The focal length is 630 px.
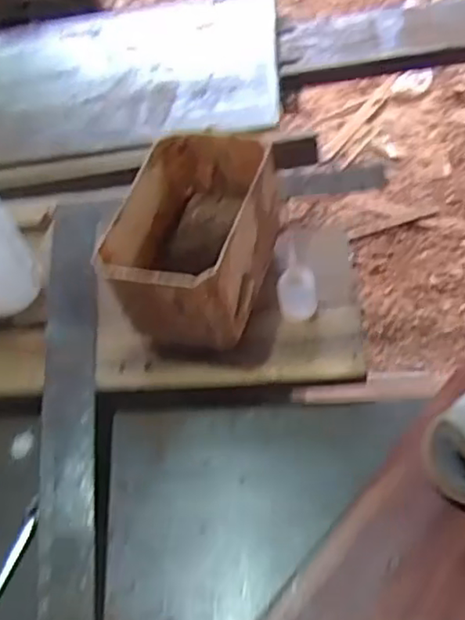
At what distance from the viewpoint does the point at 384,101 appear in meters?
2.386

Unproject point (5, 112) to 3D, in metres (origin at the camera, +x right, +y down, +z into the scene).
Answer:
(-0.447, -0.389, 1.301)

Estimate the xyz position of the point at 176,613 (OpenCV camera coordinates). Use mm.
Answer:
(-48, 262, 530)

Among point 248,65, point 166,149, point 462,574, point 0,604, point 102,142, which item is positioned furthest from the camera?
point 248,65

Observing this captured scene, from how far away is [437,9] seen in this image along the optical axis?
1.290 m

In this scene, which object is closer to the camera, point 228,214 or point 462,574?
point 462,574

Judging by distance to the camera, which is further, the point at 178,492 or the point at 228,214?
the point at 228,214

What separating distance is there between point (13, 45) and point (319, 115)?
123.2cm

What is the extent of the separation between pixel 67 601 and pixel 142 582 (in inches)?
2.54

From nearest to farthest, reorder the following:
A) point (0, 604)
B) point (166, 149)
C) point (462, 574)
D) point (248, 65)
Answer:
point (462, 574)
point (0, 604)
point (166, 149)
point (248, 65)

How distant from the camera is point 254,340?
641 mm

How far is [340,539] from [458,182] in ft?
5.967

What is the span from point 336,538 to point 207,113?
920mm

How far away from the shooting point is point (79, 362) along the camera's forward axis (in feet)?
2.149

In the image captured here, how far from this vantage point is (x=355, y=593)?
0.503m

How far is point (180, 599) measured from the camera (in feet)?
1.764

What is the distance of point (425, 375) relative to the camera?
146.5 cm

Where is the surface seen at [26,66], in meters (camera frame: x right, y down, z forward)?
(-0.483, -0.572, 1.550)

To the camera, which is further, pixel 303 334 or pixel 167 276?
pixel 303 334

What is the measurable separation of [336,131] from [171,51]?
3.175 feet

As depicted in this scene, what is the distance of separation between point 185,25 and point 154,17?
6.8 centimetres

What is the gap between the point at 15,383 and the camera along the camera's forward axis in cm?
66.1

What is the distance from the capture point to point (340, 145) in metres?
2.286
